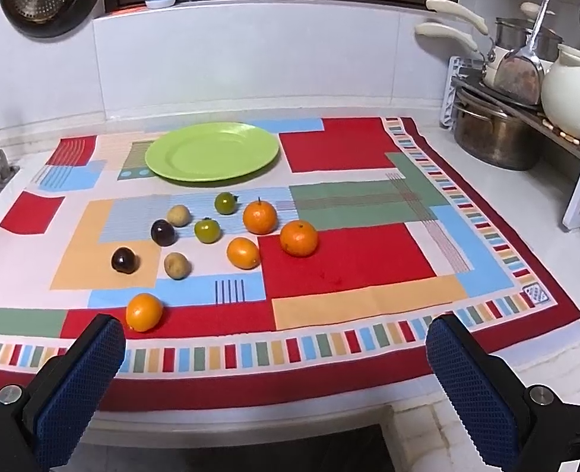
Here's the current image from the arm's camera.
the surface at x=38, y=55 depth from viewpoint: 0.514 m
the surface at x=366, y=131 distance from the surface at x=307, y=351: 0.493 m
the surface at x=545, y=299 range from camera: 0.343 m
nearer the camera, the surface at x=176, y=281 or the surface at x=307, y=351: the surface at x=307, y=351
